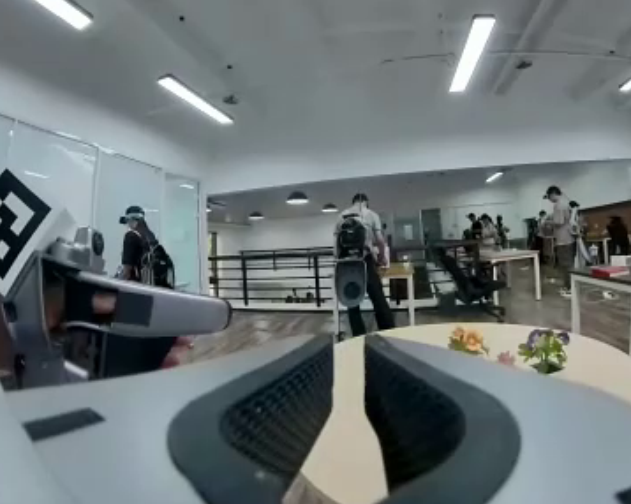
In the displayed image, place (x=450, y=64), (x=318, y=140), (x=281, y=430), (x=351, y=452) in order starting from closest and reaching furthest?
(x=281, y=430), (x=351, y=452), (x=450, y=64), (x=318, y=140)

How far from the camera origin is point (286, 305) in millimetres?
4482

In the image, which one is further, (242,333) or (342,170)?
(342,170)

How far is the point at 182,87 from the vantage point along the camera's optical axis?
2360mm

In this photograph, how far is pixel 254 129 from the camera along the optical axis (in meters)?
4.297

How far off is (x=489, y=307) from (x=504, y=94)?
338.5cm

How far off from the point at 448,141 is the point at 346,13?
7.831 feet

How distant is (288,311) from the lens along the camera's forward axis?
4.473 meters

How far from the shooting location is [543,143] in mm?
3102

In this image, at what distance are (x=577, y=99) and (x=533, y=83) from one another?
111.5 cm

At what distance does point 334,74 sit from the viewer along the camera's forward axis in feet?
10.997

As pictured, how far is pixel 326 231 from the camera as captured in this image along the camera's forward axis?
199.60 inches

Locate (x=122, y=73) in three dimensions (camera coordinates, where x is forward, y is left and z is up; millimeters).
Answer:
(2742, 2709, 2268)

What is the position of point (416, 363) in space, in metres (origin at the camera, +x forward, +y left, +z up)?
(0.083, -0.033, -0.038)

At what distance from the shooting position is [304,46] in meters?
2.761

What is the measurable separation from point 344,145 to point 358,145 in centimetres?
22.5

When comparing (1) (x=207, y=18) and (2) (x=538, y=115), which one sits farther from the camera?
(2) (x=538, y=115)

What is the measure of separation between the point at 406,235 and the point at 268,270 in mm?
2680

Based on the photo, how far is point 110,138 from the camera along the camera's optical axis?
2.847 metres

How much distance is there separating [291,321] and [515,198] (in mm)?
4770

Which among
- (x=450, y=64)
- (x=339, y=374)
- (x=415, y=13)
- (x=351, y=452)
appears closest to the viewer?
(x=351, y=452)

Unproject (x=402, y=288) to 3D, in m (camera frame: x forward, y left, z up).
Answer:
(3.883, -1.295, -0.566)

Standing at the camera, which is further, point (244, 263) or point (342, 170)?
point (244, 263)
